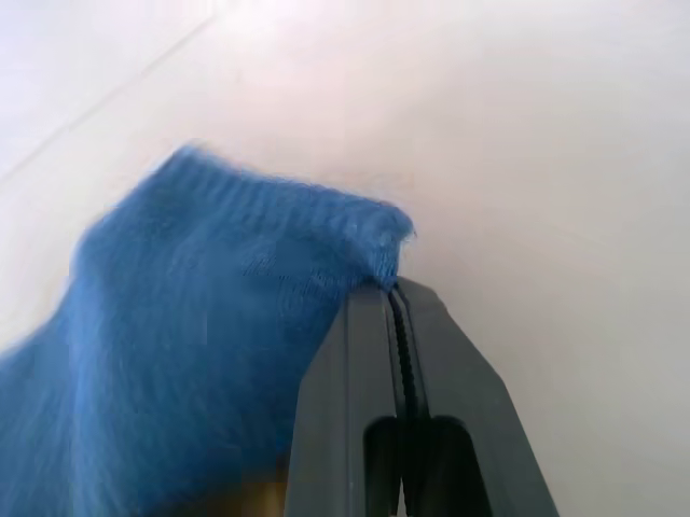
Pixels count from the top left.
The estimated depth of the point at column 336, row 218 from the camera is 0.102 m.
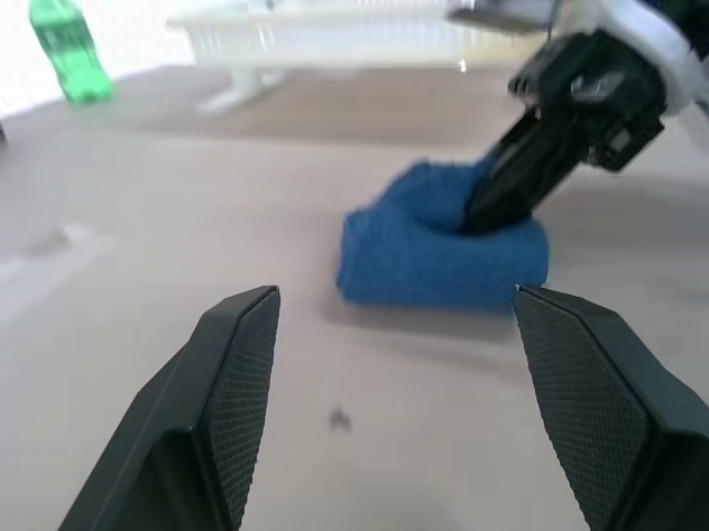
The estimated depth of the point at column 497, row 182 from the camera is 0.194 m.
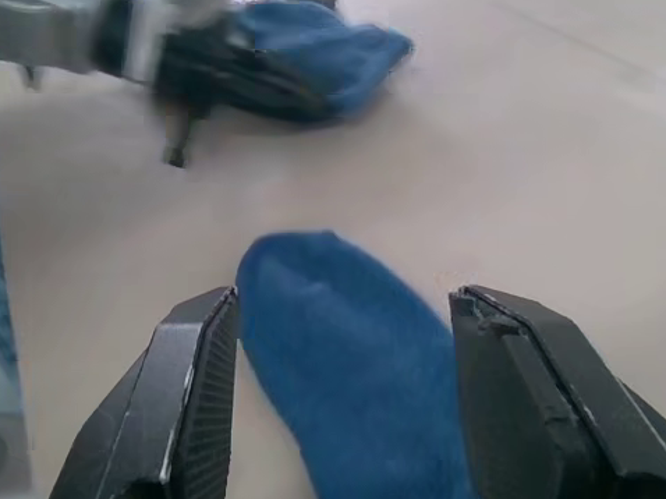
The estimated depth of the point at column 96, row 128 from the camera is 0.367 m.
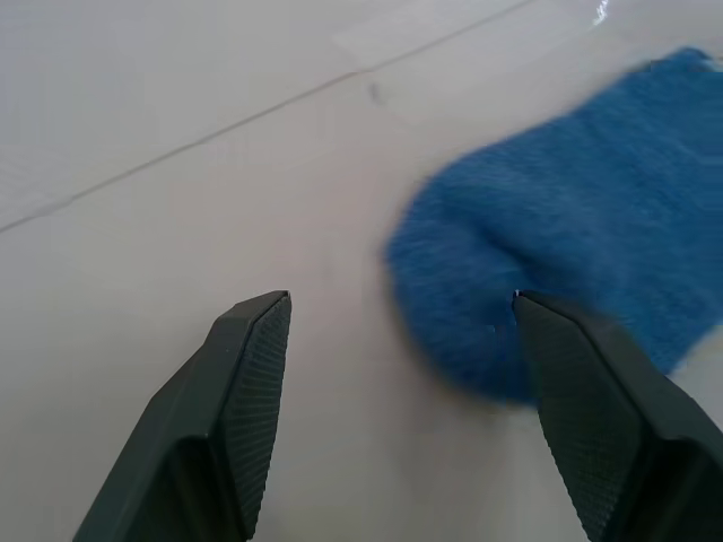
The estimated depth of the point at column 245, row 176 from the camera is 0.130 m.
